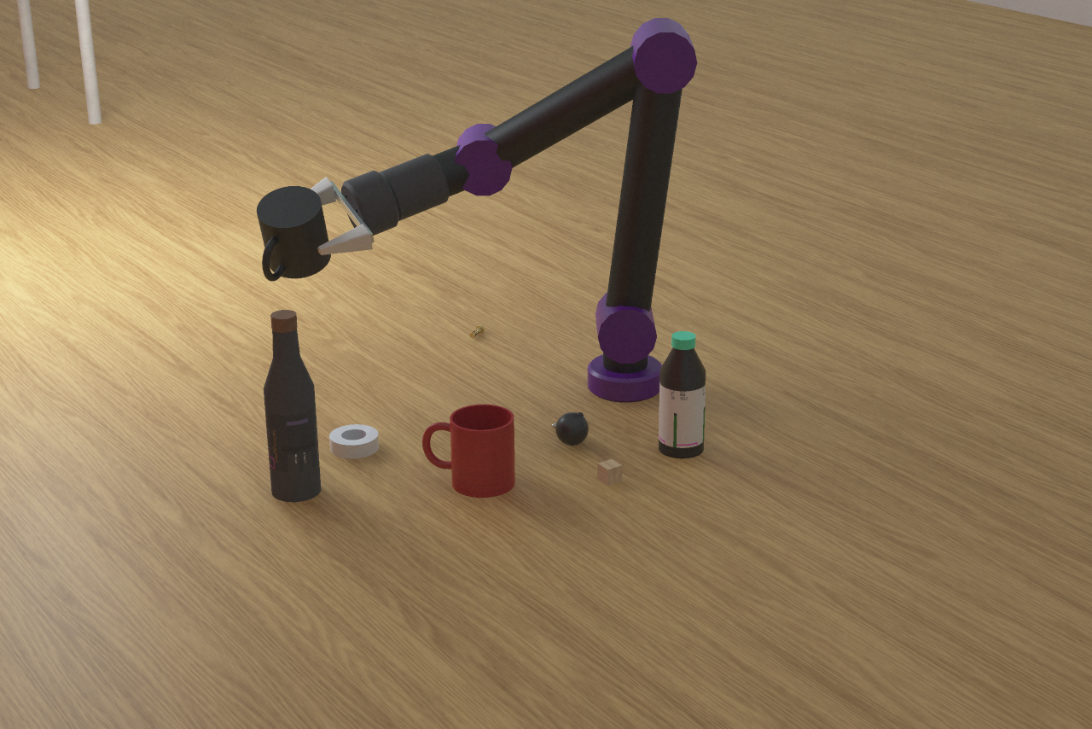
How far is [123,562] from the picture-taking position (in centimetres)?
196.7

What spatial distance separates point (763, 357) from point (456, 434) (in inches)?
23.45

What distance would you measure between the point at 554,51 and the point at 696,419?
2276 millimetres

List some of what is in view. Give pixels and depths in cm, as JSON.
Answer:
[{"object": "mug", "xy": [478, 450], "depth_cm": 207.9}, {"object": "cube", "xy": [609, 472], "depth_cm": 212.5}]

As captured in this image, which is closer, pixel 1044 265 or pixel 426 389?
pixel 426 389

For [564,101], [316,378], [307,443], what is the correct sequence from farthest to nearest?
[316,378] > [564,101] > [307,443]

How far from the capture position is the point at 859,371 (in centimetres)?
244.6

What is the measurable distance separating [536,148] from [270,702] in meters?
0.91

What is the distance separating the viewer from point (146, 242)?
298.7 cm

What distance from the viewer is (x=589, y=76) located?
7.393ft

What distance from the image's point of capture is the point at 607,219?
307.9cm

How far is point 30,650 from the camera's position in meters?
1.80

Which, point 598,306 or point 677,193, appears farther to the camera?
point 677,193

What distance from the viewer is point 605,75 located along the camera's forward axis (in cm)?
223.6

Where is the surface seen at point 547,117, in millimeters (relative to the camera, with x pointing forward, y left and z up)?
(2290, -2, 325)

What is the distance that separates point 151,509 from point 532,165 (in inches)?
58.77

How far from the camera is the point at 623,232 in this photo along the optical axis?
90.21 inches

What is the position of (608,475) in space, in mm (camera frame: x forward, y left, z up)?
(2126, -77, -136)
